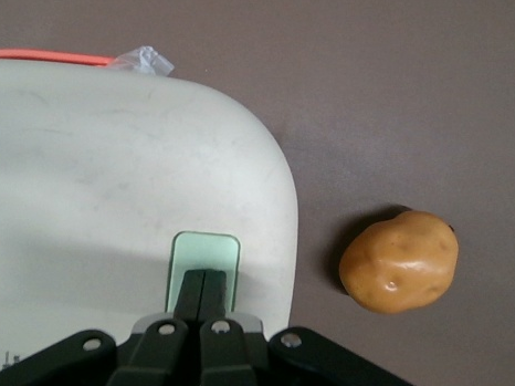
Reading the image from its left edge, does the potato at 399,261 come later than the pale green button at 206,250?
yes
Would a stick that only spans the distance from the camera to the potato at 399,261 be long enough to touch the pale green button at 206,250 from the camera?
yes
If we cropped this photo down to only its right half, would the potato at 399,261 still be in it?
yes
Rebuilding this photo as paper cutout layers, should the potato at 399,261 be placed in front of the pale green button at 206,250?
no
